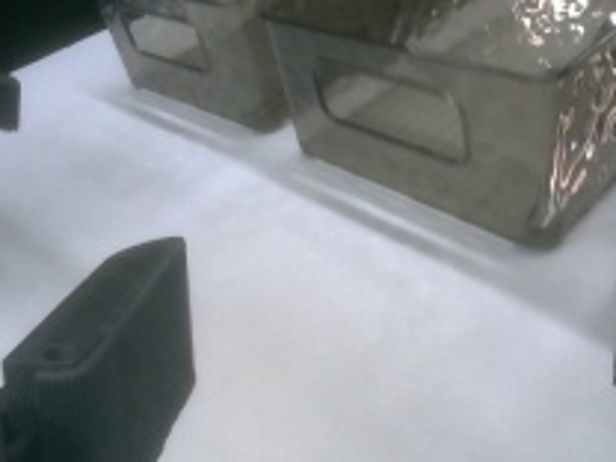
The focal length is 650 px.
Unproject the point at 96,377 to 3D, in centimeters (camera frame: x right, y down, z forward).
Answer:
(-2.2, 1.5, 6.7)

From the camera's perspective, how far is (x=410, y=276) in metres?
0.26

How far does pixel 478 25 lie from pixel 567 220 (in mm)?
207

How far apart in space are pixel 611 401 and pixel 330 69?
174 millimetres

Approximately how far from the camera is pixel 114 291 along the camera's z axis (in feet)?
0.27

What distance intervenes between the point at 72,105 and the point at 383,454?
35.0 centimetres

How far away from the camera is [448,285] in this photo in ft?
0.81

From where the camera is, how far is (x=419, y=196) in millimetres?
284

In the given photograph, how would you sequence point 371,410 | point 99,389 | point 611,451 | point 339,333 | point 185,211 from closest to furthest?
1. point 99,389
2. point 611,451
3. point 371,410
4. point 339,333
5. point 185,211

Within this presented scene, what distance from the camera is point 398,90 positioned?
0.859ft

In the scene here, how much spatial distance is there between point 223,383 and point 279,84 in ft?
0.60

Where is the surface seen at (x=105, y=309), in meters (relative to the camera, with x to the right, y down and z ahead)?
(-0.024, 0.009, 0.077)

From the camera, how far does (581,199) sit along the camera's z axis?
250 millimetres

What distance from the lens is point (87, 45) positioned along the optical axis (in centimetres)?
53.6

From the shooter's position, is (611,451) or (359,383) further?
(359,383)

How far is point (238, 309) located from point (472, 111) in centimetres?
11.9

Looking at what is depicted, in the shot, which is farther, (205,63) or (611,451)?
(205,63)

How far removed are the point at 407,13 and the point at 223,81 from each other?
0.364ft

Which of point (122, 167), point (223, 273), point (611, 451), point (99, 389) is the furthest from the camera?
point (122, 167)

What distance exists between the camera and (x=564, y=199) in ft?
0.79

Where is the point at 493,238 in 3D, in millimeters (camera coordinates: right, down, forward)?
(77, 3, 263)

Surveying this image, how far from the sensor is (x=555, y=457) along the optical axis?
18.5 cm

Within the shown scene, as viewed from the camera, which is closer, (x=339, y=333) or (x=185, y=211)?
(x=339, y=333)
